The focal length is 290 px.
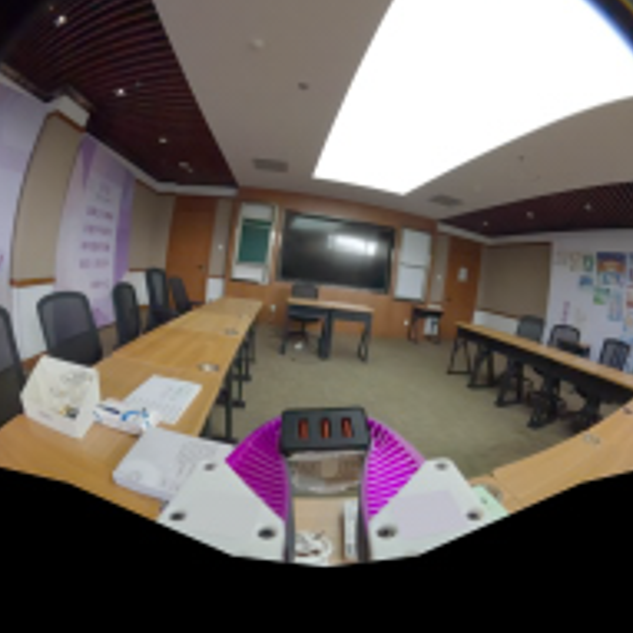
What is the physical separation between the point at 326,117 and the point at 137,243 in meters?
4.000

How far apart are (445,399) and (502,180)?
109.14 inches

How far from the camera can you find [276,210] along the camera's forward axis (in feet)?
17.454

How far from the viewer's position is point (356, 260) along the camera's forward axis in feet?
18.574

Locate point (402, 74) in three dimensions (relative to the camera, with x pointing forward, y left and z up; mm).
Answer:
(1382, -577, 1644)

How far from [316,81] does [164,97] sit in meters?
1.446

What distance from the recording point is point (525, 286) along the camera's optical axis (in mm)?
4775

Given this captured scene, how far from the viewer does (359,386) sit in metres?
3.101

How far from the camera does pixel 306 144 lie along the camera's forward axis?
2989 mm

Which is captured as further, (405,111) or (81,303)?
(405,111)

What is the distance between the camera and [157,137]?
2.668 meters

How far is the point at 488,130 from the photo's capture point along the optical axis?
1776 millimetres

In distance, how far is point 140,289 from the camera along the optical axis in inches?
188.12

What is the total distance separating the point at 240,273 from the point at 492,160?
4.650m

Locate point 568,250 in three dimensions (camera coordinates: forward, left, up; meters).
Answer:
(3.545, -4.478, 1.120)

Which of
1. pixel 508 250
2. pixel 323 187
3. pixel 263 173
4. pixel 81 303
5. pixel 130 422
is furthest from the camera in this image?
pixel 508 250

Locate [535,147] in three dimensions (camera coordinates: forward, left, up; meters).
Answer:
(1.752, -2.061, 1.572)

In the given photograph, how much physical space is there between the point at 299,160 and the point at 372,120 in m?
1.612

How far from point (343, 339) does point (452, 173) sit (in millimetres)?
3339

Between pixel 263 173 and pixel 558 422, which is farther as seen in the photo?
pixel 263 173

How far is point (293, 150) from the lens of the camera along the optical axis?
322.5 cm

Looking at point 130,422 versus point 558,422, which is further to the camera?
point 558,422

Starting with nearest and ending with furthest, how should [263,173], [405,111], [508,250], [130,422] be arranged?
[130,422], [405,111], [263,173], [508,250]
